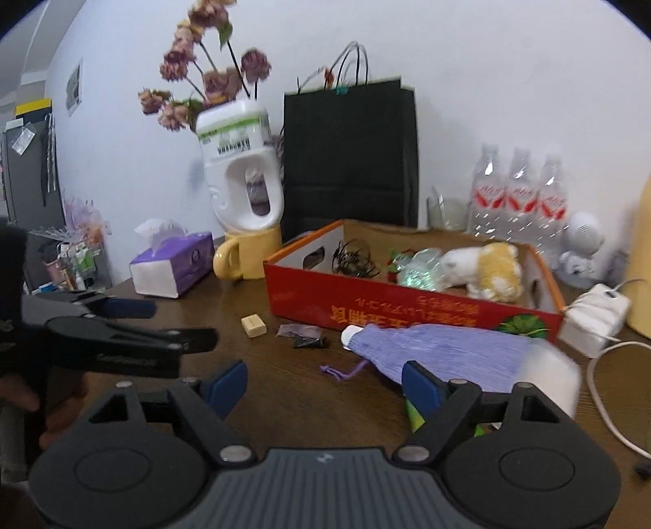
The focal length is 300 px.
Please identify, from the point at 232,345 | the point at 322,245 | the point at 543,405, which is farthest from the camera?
the point at 322,245

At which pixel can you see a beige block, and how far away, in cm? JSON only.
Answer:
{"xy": [253, 326], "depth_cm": 33.8}

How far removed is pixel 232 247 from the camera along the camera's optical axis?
1.445 feet

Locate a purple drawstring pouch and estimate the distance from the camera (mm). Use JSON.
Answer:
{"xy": [440, 354], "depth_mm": 223}

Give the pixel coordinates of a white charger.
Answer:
(598, 318)

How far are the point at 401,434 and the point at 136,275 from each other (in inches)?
17.69

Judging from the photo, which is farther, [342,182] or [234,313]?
[342,182]

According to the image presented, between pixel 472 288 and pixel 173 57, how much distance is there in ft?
2.183

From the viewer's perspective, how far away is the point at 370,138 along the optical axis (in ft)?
1.533

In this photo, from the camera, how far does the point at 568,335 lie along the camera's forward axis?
276 mm

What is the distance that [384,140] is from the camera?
0.454 m

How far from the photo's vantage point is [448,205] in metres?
0.543

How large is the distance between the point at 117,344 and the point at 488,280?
0.377 m

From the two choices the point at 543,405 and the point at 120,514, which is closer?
the point at 120,514

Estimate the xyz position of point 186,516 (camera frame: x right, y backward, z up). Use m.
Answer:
(-0.023, -0.036, -0.037)

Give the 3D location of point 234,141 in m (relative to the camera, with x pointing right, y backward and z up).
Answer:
(-0.134, -0.391, 0.222)

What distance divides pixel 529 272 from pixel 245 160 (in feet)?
1.459

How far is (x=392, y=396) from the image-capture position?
247mm

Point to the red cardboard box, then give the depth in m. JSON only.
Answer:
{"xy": [366, 301], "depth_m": 0.302}

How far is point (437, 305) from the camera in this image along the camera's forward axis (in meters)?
0.267

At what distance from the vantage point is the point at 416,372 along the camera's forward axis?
0.389 ft
